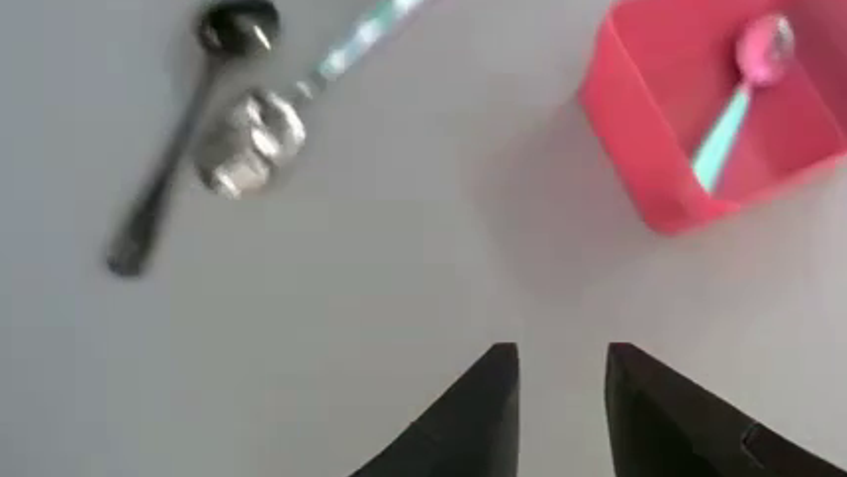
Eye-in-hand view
Looking at the image, is the silver spoon at pixel column 252, row 143 situated on the gripper's left or right?
[1] left
[2] right
Answer: 1
How far is the silver spoon at pixel column 252, row 143 in front of your fingers, counting only the gripper's forward direction?
[1] 10.6 cm
[2] 22.9 cm
Answer: 2
